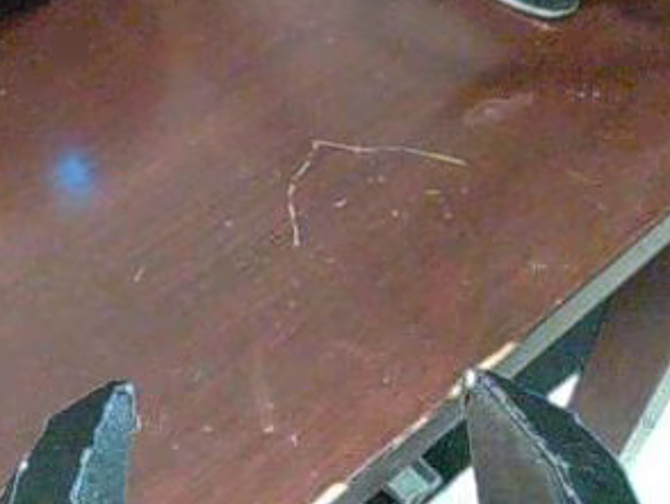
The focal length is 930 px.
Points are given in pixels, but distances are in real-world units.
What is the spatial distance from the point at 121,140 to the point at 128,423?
0.19m

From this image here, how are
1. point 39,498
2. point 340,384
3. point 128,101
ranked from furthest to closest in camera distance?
point 128,101 > point 340,384 > point 39,498

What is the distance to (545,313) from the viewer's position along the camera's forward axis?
24.7 cm

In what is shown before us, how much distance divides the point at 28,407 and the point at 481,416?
152mm

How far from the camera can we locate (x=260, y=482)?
0.703 ft

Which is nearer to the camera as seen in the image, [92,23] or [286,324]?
[286,324]

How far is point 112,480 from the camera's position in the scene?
3.69 inches

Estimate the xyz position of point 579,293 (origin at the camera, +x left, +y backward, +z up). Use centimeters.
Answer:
(-6.3, -25.4, -1.1)

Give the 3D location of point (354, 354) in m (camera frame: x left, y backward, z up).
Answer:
(-0.004, -0.237, -0.026)

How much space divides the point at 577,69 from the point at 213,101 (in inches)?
4.35

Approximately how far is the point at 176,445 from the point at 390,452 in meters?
0.05

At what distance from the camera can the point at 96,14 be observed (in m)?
0.32

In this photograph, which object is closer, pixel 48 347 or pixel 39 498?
pixel 39 498

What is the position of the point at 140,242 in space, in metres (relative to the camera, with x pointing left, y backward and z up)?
(0.055, -0.260, 0.002)

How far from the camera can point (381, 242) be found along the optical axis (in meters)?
0.26

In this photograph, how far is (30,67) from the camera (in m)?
0.30

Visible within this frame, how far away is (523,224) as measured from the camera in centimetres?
26.2

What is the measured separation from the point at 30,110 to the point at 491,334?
6.32 inches

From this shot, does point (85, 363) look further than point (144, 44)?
No

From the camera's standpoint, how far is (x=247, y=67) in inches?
11.87

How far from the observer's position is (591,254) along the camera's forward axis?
256mm

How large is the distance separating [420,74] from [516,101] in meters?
0.03

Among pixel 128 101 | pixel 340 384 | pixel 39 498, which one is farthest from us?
pixel 128 101
